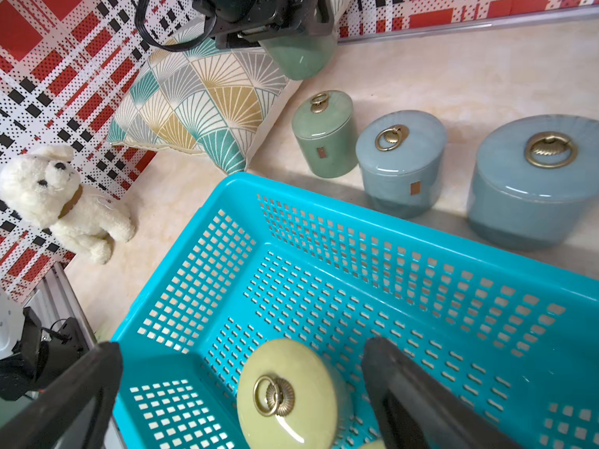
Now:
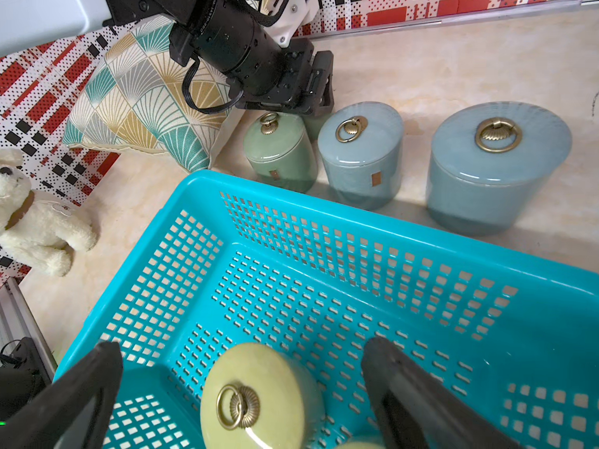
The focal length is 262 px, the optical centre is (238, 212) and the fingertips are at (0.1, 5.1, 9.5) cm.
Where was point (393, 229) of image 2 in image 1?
[432, 240]
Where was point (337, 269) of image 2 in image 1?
[371, 275]
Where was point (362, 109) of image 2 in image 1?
[403, 118]
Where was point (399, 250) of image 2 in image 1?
[438, 261]
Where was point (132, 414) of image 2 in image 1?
[170, 395]
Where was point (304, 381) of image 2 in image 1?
[335, 380]
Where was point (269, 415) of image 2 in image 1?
[303, 407]
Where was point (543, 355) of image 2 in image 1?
[588, 377]
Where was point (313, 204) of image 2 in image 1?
[350, 211]
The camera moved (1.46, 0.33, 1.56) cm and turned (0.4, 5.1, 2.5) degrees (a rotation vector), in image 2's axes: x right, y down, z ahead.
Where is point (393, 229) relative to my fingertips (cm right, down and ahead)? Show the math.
Match in image 1: (432, 240)
Lens distortion: small
With the camera's turn undone = (432, 240) rotated by (-0.4, -5.1, -2.5) degrees = (399, 233)
Shift in x = 399 - 393 = 6 px, too small to triangulate
Depth ≈ 18.6 cm
Right of the camera = (x - centre x) · depth / focal length = (393 - 238) · 18.6 / 262 = 11.0 cm
Down from the camera = (y - centre y) · depth / focal length = (229 - 212) · 18.6 / 262 = 1.2 cm
Offset = (right, down, depth) - fingertips = (11.0, 1.2, 18.6) - (0.1, 5.1, 9.5) = (10.9, -3.9, 9.1) cm
Between the fingers? no
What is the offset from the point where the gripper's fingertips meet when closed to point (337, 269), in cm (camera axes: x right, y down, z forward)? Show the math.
Match in image 1: (371, 275)
Lens distortion: small
With the camera's turn undone = (371, 275) rotated by (-0.4, -5.1, -2.5) degrees = (346, 269)
Shift in x = 346 - 337 = 9 px, too small to triangulate
Depth ≈ 25.9 cm
Right of the camera ≈ 9.8 cm
Down from the camera ≈ 5.3 cm
Offset = (right, down, depth) - fingertips = (9.8, 5.3, 25.9) - (0.1, 5.1, 9.5) = (9.7, 0.2, 16.4) cm
Between the fingers? no
